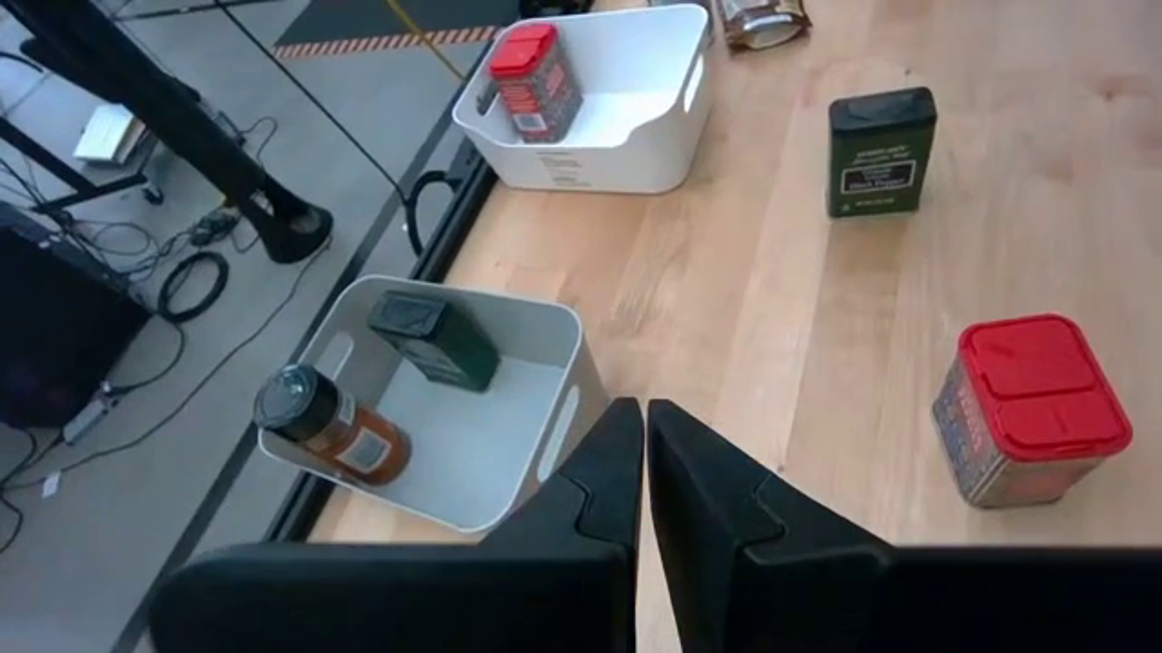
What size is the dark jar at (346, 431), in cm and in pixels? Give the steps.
Real size ~ 10.9 cm
Opposite edges: (264, 384), (405, 465)
Size in the image = sqrt((405 - 264)**2 + (465 - 384)**2) = 163 px
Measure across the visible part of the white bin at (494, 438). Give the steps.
Real size ~ 16.0 cm
Opposite edges: (399, 505), (483, 292)
Size in the image = sqrt((483 - 399)**2 + (505 - 292)**2) = 229 px
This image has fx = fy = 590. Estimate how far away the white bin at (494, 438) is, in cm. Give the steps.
Distance from the camera = focal length * real size / size in the image = 590 * 16.0 / 229 = 41.2 cm
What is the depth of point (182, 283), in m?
2.106
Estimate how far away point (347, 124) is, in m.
2.332
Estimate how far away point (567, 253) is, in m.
0.480
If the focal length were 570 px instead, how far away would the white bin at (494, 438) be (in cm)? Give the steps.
Distance from the camera = focal length * real size / size in the image = 570 * 16.0 / 229 = 39.8 cm
